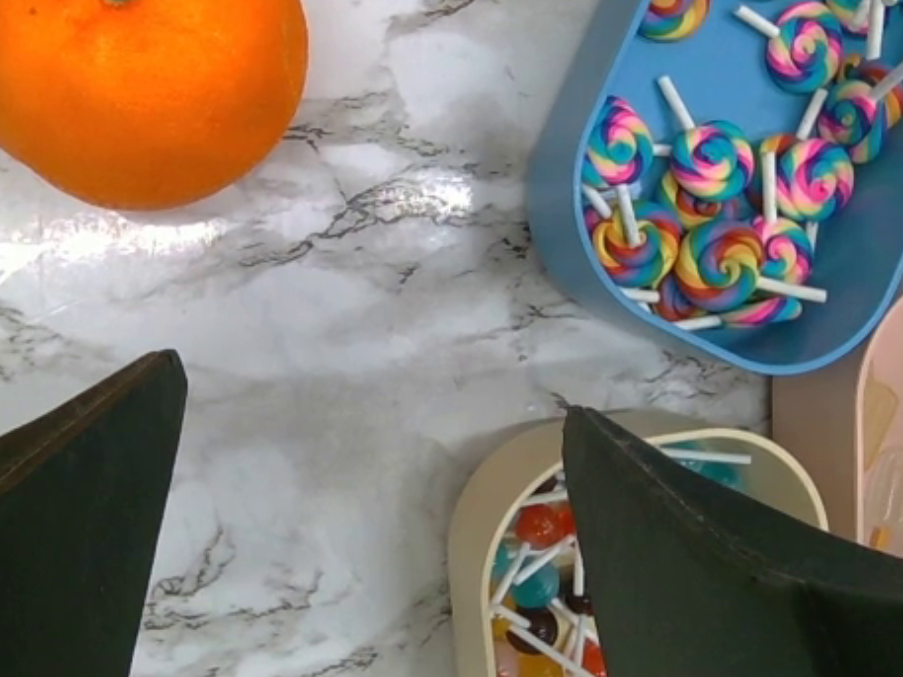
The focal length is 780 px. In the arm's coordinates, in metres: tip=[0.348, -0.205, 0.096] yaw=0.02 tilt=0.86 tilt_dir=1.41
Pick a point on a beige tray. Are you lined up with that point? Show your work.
Beige tray: at (526, 460)
Spot straight below the gripper: (321, 387)
Gap right in the picture ≈ 0.052 m
Gap up in the picture ≈ -0.018 m
Picture right, in the arm's axes = (cos(yaw), sin(yaw)) = (cos(0.02), sin(0.02)) = (1.000, 0.020)
Picture up, in the arm's axes = (-sin(yaw), cos(yaw)) = (-0.020, 1.000)
Move = gap right × picture right + gap up × picture up = 0.052 × (1.000, 0.020) + (-0.018) × (-0.020, 1.000) = (0.052, -0.017) m
Goal = tip + move = (0.348, -0.205) + (0.052, -0.017) = (0.400, -0.222) m
Length of the move = √(0.052² + (-0.017)²) = 0.055 m
Lined up (within 0.02 m)? 0.055 ≥ 0.02, so no
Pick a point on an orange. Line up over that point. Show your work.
Orange: at (127, 20)
Spot straight below the gripper: (321, 387)
Gap right in the picture ≈ -0.043 m
Gap up in the picture ≈ 0.078 m
Picture right, in the arm's axes = (cos(yaw), sin(yaw)) = (cos(0.02), sin(0.02)) = (1.000, 0.020)
Picture up, in the arm's axes = (-sin(yaw), cos(yaw)) = (-0.020, 1.000)
Move = gap right × picture right + gap up × picture up = -0.043 × (1.000, 0.020) + 0.078 × (-0.020, 1.000) = (-0.045, 0.077) m
Goal = tip + move = (0.348, -0.205) + (-0.045, 0.077) = (0.303, -0.128) m
Length of the move = √((-0.045)² + 0.077²) = 0.089 m
Lined up before moving (within 0.02 m)? 0.089 ≥ 0.02, so no
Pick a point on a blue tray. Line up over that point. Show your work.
Blue tray: at (716, 66)
Spot straight below the gripper: (321, 387)
Gap right in the picture ≈ 0.120 m
Gap up in the picture ≈ 0.098 m
Picture right, in the arm's axes = (cos(yaw), sin(yaw)) = (cos(0.02), sin(0.02)) = (1.000, 0.020)
Picture up, in the arm's axes = (-sin(yaw), cos(yaw)) = (-0.020, 1.000)
Move = gap right × picture right + gap up × picture up = 0.120 × (1.000, 0.020) + 0.098 × (-0.020, 1.000) = (0.118, 0.100) m
Goal = tip + move = (0.348, -0.205) + (0.118, 0.100) = (0.466, -0.105) m
Length of the move = √(0.118² + 0.100²) = 0.155 m
Lined up before moving (within 0.02 m)? 0.155 ≥ 0.02, so no
